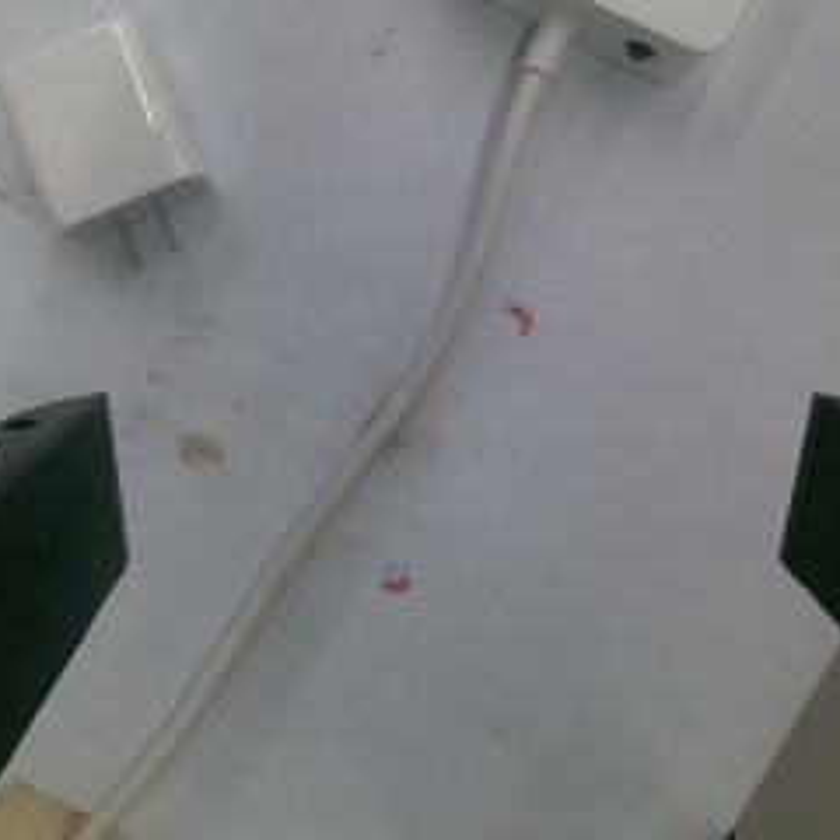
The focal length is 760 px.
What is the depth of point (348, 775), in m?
0.266
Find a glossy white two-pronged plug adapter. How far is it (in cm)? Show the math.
Pixel: (89, 96)
Edge pixels: (35, 181), (184, 118)
Span in pixels = √((184 − 35)² + (181 − 118)²) = 162 px
Physical span ≈ 4.6 cm
Depth = focal length × physical span ÷ span in pixels = 760 × 4.6 ÷ 162 = 21.6 cm
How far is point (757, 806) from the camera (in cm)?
26.1
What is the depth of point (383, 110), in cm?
23.5
